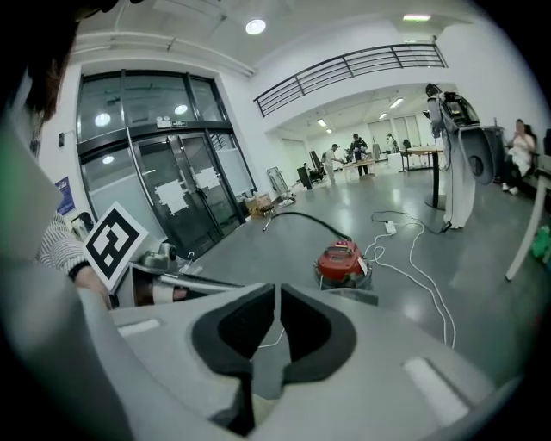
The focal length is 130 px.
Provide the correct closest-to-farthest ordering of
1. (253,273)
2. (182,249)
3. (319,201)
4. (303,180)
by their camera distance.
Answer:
1. (253,273)
2. (182,249)
3. (319,201)
4. (303,180)

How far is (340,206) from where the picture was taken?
6.101 ft

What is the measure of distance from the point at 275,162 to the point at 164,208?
8.748 feet

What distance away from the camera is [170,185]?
1.676 metres

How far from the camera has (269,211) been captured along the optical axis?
253.3cm

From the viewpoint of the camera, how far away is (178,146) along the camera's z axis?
1.702m

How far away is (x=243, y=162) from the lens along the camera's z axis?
272.7cm

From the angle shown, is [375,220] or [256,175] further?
[256,175]

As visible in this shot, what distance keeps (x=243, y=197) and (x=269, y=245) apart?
1616mm

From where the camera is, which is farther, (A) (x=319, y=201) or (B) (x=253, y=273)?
(A) (x=319, y=201)

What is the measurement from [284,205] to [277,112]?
2.386 m

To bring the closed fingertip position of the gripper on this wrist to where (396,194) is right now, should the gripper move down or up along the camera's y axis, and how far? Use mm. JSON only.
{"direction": "up", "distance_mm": 486}

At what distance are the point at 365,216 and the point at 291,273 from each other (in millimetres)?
1105

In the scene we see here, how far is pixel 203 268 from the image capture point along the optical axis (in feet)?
4.940

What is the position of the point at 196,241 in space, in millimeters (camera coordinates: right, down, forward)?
(-1387, 316, 2027)

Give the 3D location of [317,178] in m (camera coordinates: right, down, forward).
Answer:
(1.413, -1.564, 4.295)

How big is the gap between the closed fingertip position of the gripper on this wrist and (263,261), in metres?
1.215

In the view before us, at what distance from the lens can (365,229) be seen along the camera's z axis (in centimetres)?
116.5

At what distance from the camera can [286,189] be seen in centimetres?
333.8

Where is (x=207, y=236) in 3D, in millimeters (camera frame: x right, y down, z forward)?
(-1263, 237, 2175)

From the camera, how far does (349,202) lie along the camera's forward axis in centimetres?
185.3

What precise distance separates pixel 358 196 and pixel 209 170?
104.94 inches

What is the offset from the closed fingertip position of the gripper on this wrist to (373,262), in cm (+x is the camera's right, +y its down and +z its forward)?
(71.1, 23.2, 69.5)

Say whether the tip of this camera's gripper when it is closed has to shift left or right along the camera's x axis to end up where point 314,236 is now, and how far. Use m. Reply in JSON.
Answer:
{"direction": "right", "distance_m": 0.413}

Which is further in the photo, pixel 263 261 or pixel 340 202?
pixel 340 202

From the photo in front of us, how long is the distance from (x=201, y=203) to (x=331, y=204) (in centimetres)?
223.9

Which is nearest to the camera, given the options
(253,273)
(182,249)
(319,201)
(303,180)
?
(253,273)
